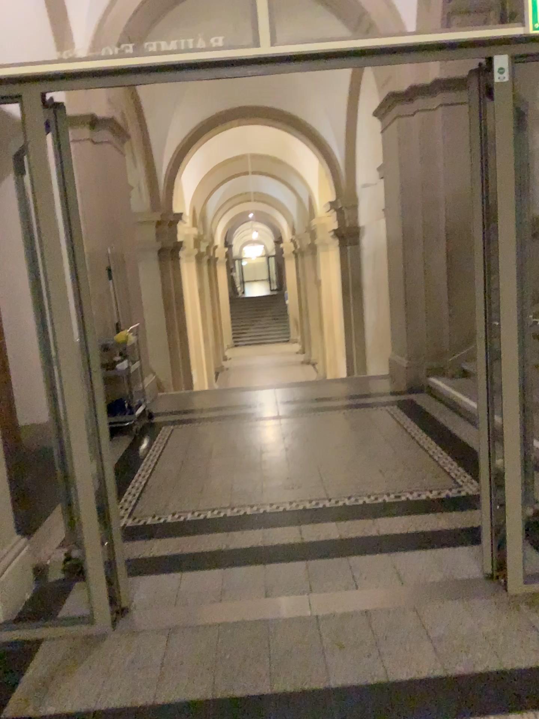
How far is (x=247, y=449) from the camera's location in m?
4.70

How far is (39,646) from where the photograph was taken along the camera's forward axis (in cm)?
236

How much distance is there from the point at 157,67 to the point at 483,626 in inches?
95.2

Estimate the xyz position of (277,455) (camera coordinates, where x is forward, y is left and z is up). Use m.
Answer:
(4.51, -0.06, -0.74)

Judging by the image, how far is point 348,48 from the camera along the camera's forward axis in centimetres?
213

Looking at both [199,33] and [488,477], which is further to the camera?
[488,477]

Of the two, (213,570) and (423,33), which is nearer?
(423,33)

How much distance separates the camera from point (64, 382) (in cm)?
231

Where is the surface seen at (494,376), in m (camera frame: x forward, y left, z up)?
(2.42, -0.91, -0.08)

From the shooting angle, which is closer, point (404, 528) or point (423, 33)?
point (423, 33)

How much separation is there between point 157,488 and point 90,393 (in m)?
1.75

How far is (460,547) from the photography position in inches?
114

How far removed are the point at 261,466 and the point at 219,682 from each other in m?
2.24

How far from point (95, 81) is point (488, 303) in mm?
1726

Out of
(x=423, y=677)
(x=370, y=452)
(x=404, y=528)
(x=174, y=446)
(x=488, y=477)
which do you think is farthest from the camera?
(x=174, y=446)

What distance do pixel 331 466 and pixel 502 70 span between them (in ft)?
9.01

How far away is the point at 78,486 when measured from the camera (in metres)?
2.38

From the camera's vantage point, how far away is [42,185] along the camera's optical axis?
2.18 metres

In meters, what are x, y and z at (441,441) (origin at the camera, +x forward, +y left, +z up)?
(4.53, -1.30, -0.64)

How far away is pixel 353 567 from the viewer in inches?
110

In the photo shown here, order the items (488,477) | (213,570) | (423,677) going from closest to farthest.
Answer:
(423,677) → (488,477) → (213,570)

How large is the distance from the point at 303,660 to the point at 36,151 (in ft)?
6.88

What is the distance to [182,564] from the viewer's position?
2953 mm
